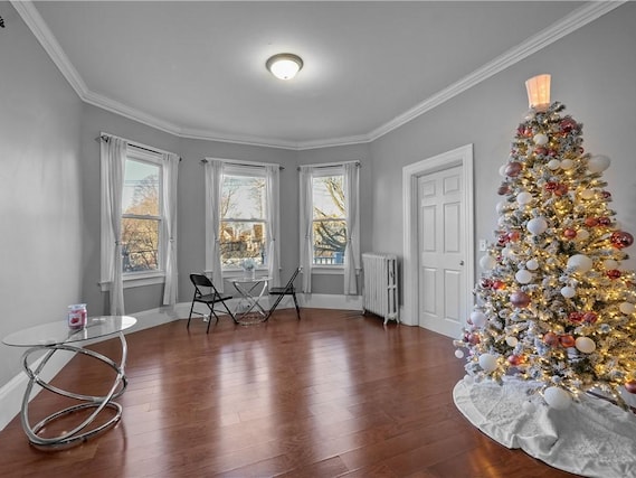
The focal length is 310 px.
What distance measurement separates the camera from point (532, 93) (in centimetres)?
210

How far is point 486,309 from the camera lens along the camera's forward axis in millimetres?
2200

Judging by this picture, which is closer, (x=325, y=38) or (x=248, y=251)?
(x=325, y=38)

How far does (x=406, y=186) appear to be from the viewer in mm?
4204

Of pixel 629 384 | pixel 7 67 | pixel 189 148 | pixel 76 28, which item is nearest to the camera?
pixel 629 384

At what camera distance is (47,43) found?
252 cm

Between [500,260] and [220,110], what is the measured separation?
354 centimetres

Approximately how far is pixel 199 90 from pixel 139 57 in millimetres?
691

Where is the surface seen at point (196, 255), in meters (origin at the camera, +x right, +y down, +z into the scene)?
(-1.83, 0.25, 4.68)

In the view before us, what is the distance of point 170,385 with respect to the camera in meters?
2.48

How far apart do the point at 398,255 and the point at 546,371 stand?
259 cm

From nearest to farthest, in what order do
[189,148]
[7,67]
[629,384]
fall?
[629,384], [7,67], [189,148]

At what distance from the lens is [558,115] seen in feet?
6.74

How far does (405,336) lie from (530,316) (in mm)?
1962

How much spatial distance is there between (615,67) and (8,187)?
13.9 ft

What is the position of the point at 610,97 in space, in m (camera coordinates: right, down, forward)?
(2.07, -0.99, 2.25)

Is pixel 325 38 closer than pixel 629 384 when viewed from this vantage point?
No

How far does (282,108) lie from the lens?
394 cm

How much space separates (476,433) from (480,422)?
0.33 feet

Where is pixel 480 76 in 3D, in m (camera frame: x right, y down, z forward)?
(1.61, -1.62, 3.16)

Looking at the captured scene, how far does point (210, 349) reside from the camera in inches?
131

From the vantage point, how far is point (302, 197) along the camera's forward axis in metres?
5.22
